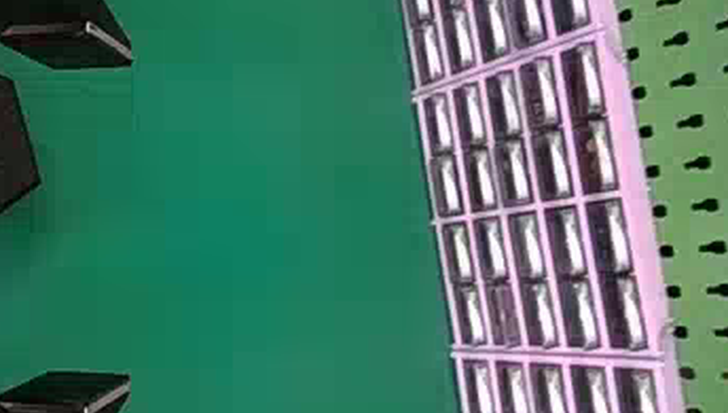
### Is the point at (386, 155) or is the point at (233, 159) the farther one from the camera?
The point at (386, 155) sits farther back.

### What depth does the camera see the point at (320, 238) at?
Somewhere near 0.441 meters.

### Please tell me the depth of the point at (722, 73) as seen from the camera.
I'd say 0.531 meters.

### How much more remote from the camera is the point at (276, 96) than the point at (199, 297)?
By about 0.083 meters.

